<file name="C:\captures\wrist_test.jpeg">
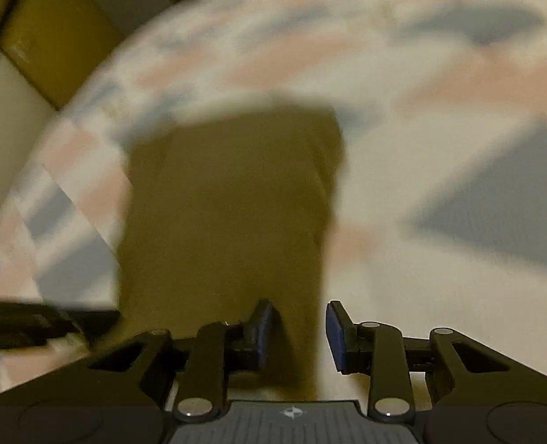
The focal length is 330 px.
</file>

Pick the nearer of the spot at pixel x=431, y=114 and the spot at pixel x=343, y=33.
the spot at pixel x=431, y=114
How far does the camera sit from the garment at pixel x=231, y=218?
21.2 centimeters
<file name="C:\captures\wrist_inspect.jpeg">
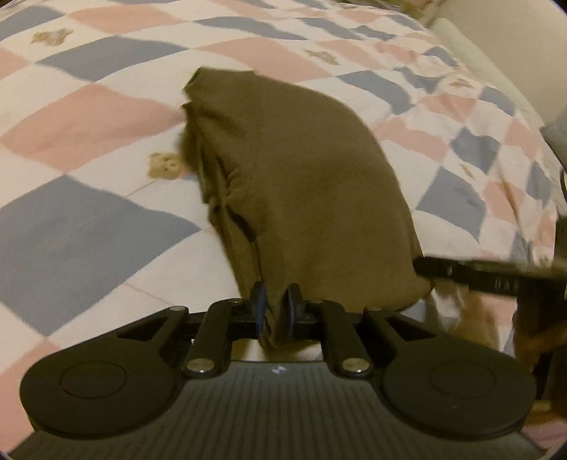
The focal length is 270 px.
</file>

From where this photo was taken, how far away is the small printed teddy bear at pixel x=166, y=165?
20.4 centimeters
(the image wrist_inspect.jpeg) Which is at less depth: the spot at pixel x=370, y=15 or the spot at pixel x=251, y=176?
the spot at pixel x=251, y=176
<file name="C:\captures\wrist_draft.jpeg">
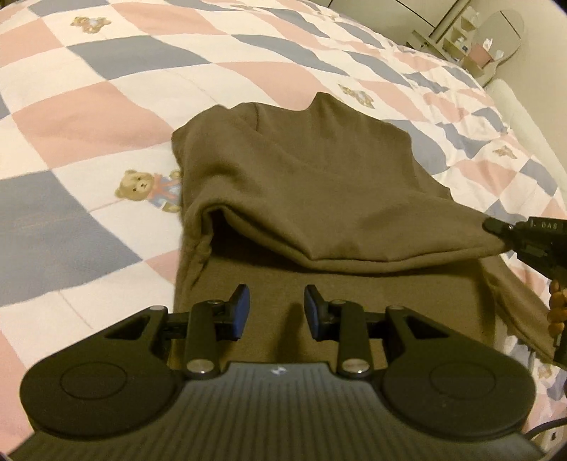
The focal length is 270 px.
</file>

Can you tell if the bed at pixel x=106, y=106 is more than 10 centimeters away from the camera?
yes
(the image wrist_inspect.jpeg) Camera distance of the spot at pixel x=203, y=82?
18.4 centimeters
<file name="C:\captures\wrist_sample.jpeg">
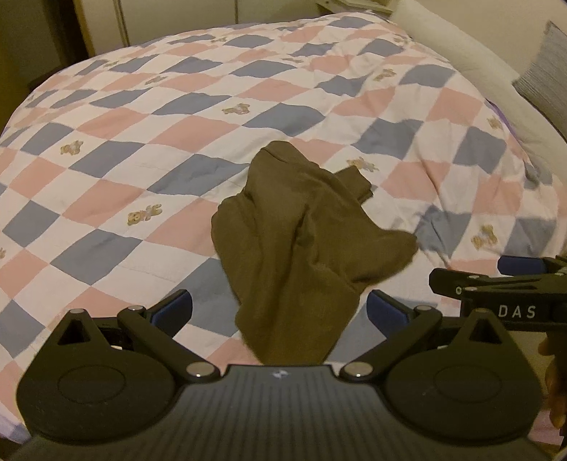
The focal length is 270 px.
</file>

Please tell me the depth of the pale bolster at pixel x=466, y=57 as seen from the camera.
76.9 centimeters
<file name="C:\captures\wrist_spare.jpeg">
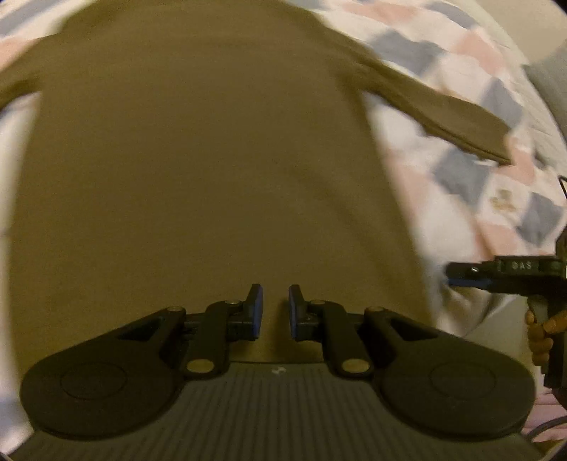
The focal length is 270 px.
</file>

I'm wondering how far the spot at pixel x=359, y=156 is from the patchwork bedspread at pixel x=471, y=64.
45.2 centimeters
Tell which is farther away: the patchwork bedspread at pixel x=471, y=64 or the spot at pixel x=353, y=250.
the patchwork bedspread at pixel x=471, y=64
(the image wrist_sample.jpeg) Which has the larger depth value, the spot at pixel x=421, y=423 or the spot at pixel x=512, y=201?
the spot at pixel x=512, y=201
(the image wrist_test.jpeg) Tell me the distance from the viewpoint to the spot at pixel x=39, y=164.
70.6 centimeters
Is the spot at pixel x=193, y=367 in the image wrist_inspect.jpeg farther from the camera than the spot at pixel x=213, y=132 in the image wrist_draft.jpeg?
no
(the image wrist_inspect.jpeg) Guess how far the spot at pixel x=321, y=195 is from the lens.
18.7 centimeters
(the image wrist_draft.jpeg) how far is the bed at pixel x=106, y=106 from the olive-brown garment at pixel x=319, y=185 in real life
23.4 centimeters
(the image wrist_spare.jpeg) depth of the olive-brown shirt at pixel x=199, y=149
19.3 centimeters
